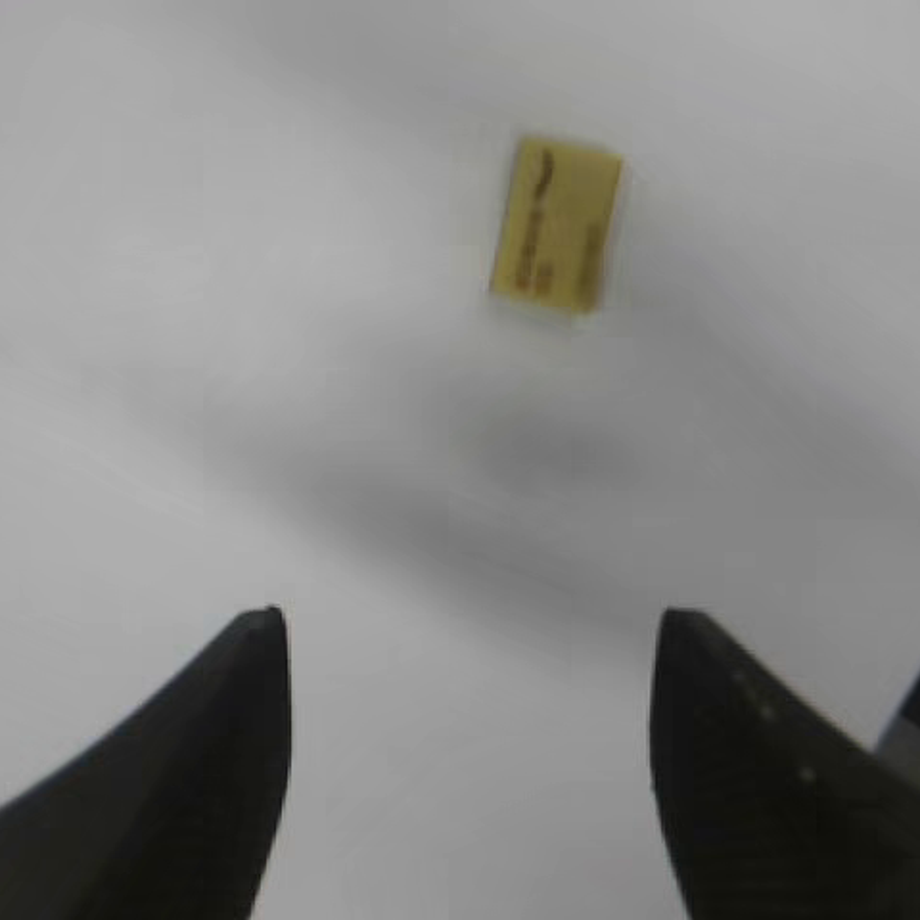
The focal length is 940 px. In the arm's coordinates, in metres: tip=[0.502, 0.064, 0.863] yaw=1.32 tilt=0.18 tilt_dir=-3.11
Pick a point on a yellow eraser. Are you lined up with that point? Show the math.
Yellow eraser: at (566, 183)
Where the gripper would land: (480, 497)
Error right in the image ≈ 0.016 m
Error up in the image ≈ 0.066 m
Image right, in the arm's axes = (cos(yaw), sin(yaw)) = (cos(1.32), sin(1.32)) = (0.248, 0.969)
Image up, in the arm's axes = (-sin(yaw), cos(yaw)) = (-0.969, 0.248)
Move = error right × image right + error up × image up = 0.016 × (0.248, 0.969) + 0.066 × (-0.969, 0.248) = (-0.060, 0.032) m
Goal = tip + move = (0.502, 0.064) + (-0.060, 0.032) = (0.442, 0.096) m
Length of the move = √((-0.060)² + 0.032²) = 0.068 m
Lined up (within 0.02 m)? 0.068 ≥ 0.02, so no
